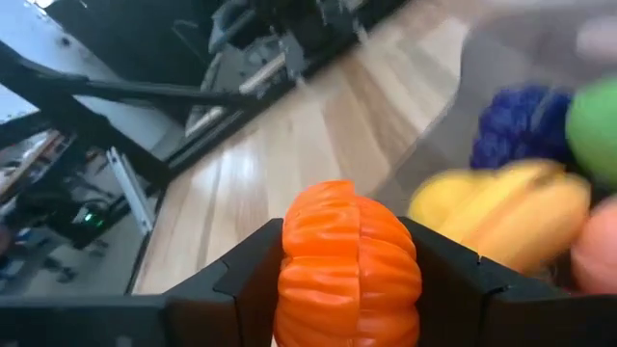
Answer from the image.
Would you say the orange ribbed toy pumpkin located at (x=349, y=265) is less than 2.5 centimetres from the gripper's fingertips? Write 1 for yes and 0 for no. 0
